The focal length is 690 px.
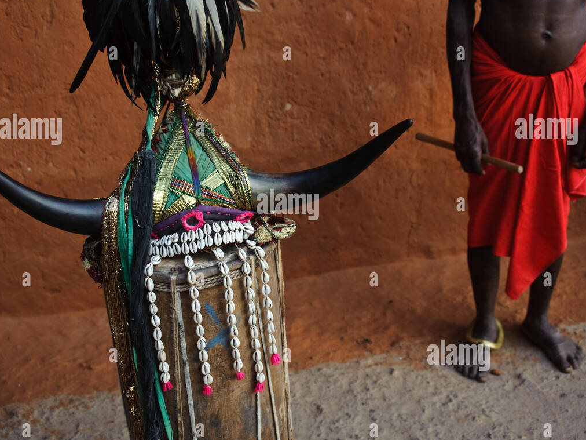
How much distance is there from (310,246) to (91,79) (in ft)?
5.15

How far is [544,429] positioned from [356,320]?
119cm

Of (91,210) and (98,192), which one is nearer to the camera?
(91,210)

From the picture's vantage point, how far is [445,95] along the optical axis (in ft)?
13.2

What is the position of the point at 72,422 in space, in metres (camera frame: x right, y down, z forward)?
(-1.05, 0.96, 3.25)

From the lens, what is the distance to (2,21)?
346 centimetres

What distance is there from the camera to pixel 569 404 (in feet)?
10.5

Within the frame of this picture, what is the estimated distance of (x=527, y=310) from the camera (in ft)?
12.0

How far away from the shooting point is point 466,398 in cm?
328

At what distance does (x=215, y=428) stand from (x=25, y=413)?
1.71 metres

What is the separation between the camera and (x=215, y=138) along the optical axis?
2.04m

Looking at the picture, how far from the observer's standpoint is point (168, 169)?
6.41ft

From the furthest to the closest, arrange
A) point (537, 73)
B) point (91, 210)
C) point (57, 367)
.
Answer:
point (57, 367) → point (537, 73) → point (91, 210)

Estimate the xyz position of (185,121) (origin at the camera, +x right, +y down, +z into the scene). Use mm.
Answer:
(-312, -286, 2005)

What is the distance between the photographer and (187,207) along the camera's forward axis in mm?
1968

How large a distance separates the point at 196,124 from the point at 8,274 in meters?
2.30

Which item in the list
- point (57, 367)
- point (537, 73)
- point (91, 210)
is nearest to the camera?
point (91, 210)

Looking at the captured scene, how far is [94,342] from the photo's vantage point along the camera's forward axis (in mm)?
3773

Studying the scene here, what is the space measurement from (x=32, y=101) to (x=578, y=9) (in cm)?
266

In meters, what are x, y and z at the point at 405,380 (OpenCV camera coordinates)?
(0.56, 0.80, 3.42)

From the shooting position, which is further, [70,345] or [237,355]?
[70,345]

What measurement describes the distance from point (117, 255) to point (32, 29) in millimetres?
2068

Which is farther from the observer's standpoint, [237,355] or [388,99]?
[388,99]
